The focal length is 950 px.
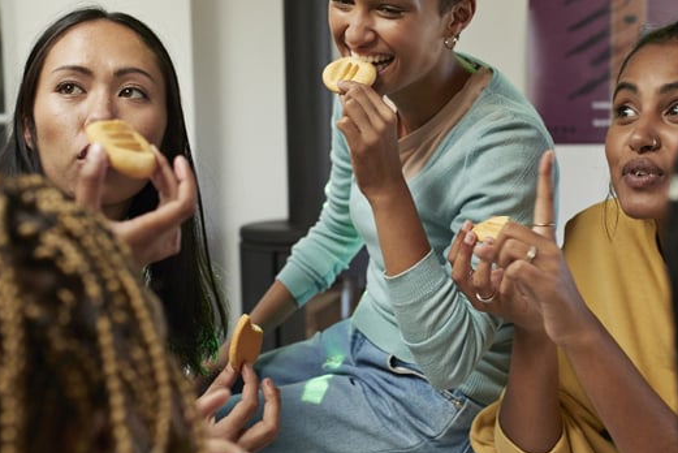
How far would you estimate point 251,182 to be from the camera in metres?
3.41

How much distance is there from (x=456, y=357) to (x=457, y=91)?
468mm

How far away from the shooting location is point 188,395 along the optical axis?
2.27ft

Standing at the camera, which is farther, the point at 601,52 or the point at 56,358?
the point at 601,52

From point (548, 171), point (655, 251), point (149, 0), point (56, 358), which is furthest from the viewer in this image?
point (149, 0)

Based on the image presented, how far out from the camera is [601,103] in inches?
143

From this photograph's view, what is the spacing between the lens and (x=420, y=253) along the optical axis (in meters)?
1.26

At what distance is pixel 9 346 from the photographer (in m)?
0.60

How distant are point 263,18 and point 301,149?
0.54 metres

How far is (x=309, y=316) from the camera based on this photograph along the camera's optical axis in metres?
3.27

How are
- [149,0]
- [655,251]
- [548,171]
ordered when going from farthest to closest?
[149,0], [655,251], [548,171]

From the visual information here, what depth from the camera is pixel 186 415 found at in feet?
2.24

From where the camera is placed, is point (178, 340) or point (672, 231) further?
point (178, 340)

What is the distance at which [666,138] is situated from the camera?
1.24m

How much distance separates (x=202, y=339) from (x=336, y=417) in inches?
12.9

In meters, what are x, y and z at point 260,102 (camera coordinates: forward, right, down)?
(3.39, -0.28, -0.45)

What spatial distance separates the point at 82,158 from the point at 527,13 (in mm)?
2519

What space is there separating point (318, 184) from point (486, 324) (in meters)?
1.92

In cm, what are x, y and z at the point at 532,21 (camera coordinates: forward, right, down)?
(352, 71, -76)

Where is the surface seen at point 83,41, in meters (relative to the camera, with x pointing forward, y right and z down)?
(1.39, -0.38, -0.28)

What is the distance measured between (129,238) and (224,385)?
40cm

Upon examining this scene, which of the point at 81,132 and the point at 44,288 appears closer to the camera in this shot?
the point at 44,288

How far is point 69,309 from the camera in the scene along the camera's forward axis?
63 centimetres
